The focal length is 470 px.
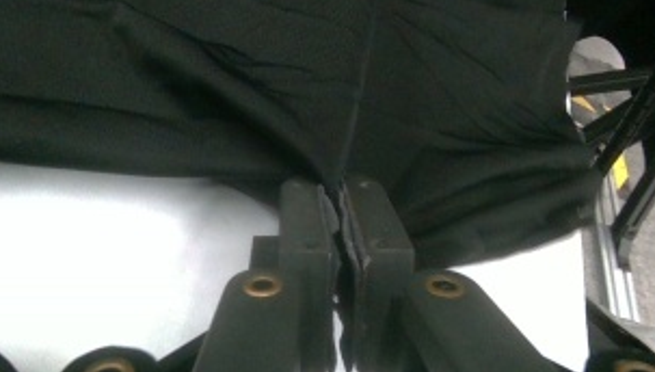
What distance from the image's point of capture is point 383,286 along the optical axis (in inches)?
2.89

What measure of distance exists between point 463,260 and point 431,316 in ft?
0.192

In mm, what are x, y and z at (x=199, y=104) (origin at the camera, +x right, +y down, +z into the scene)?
(-33, -21, 117)

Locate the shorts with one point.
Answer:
(234, 55)

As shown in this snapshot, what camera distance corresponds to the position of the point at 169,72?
0.118m

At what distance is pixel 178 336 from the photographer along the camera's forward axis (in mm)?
112

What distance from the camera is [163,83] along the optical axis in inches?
4.59

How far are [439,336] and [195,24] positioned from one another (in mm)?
113

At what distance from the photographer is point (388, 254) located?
0.238 ft

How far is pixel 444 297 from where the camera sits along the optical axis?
69 millimetres

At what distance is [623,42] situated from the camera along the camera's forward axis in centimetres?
122.7

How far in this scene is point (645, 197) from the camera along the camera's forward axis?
1.118 m

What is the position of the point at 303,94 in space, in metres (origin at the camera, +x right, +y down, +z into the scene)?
(-0.007, -0.026, 0.133)
